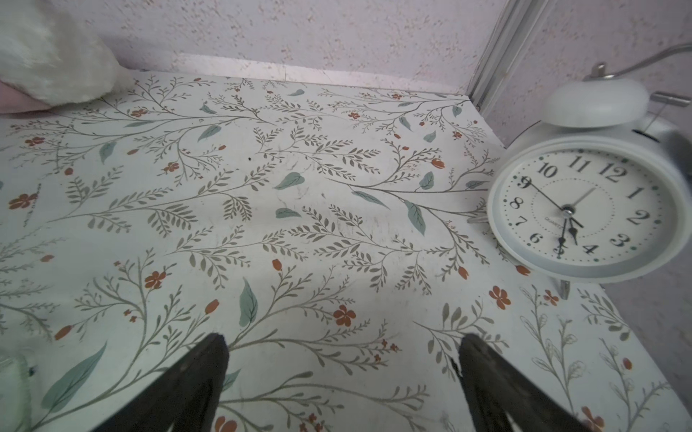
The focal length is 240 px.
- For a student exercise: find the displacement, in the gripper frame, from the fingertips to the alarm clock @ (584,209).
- Right by 16.8 centimeters, then up by 1.3 centimeters, then forward by 9.0 centimeters.
